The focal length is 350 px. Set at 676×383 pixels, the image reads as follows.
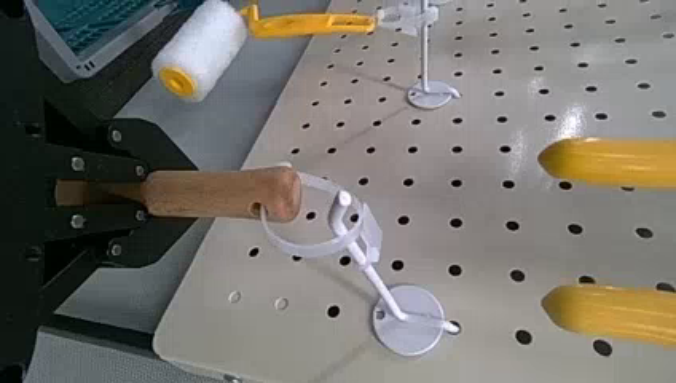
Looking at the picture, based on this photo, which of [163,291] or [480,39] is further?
[480,39]

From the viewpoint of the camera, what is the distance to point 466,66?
0.28m

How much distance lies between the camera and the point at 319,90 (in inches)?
12.11

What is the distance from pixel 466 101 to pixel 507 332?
167 mm

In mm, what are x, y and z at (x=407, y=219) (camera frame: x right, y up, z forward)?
(40, -15, 203)

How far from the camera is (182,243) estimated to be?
267 millimetres

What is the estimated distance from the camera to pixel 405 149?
23.6 cm

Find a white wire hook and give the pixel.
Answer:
(338,216)

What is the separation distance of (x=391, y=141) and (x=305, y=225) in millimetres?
87

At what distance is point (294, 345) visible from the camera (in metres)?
0.17

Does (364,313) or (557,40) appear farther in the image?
(557,40)

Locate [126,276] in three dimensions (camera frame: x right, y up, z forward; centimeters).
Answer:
(-16.0, -6.2, 25.7)

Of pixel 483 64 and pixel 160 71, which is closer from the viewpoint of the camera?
pixel 160 71

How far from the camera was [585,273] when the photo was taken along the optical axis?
15.9 centimetres

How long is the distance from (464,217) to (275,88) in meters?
0.27

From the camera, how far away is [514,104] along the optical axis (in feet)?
0.79

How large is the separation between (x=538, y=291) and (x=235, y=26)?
273mm

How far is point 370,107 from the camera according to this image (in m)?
0.27
